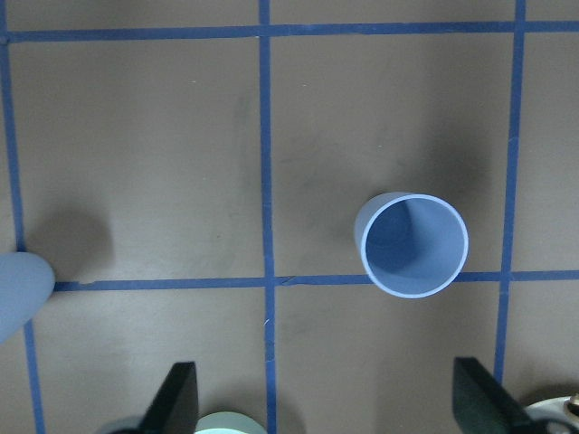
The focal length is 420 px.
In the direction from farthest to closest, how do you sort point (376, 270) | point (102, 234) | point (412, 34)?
point (102, 234) > point (412, 34) > point (376, 270)

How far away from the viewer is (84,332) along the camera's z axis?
0.427 meters

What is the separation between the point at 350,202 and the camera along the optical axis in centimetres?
40.8

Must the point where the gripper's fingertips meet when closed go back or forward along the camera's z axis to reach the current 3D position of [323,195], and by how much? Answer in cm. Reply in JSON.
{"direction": "forward", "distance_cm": 24.7}

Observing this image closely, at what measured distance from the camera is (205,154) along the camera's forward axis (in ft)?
1.312

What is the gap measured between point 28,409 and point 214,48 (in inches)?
16.37

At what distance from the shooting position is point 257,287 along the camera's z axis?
42.1 cm

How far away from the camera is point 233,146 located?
1.308 feet

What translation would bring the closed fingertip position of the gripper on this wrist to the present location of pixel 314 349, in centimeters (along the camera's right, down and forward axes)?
(1.2, 7.8, 27.1)

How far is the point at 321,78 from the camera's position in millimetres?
390

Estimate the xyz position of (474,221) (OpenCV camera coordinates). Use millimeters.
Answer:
(179, 4, 412)

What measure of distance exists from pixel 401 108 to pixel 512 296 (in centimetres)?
22.0

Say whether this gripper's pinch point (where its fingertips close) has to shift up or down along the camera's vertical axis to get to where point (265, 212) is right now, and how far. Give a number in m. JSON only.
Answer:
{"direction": "up", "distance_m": 0.062}

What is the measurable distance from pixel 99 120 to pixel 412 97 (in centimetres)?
29.4

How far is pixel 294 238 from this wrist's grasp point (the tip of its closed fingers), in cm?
25.6

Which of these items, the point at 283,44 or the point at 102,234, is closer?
the point at 283,44

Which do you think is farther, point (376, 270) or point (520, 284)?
point (520, 284)

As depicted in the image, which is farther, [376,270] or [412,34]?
[412,34]

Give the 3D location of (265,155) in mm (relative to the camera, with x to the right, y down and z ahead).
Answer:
(-25, -58, 400)

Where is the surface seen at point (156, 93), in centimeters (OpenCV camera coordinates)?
(-12.5, -11.5, 39.1)

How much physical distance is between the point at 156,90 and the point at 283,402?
337 mm

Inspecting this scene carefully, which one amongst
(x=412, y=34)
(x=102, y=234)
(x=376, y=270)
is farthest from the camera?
(x=102, y=234)

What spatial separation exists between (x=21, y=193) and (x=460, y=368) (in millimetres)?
420

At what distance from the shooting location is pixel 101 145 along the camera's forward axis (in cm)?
39.8

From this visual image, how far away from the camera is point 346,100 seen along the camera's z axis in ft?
1.290

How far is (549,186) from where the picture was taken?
0.407 m

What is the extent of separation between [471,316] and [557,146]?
0.185 meters
